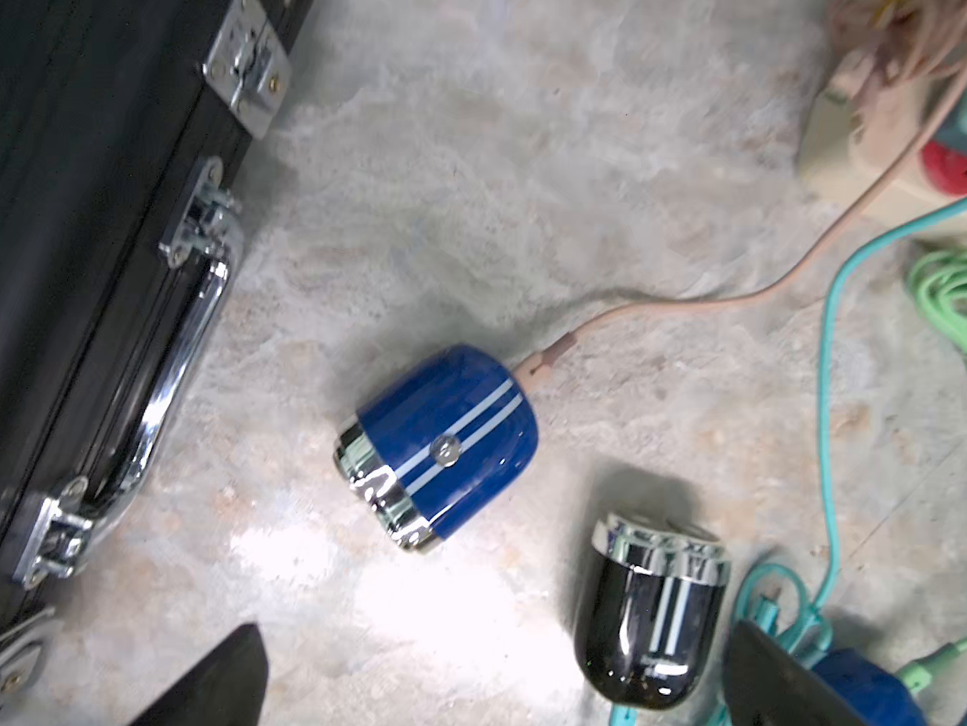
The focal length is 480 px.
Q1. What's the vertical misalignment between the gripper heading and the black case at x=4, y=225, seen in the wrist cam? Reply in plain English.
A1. I'd say 6.2 cm up.

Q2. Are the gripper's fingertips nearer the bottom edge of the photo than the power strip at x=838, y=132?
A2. Yes.

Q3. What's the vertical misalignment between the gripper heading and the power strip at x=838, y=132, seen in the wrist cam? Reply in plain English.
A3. I'd say 7.9 cm up.

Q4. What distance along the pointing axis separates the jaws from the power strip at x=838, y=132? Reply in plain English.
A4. Approx. 15.9 cm.

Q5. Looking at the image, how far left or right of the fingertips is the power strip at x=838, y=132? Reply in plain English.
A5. Probably 14.5 cm right.

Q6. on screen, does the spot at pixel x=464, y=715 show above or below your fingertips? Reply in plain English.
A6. In the picture, the spot at pixel x=464, y=715 is below the fingertips.

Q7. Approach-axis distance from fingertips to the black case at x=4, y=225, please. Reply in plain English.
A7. Something like 6.5 cm.

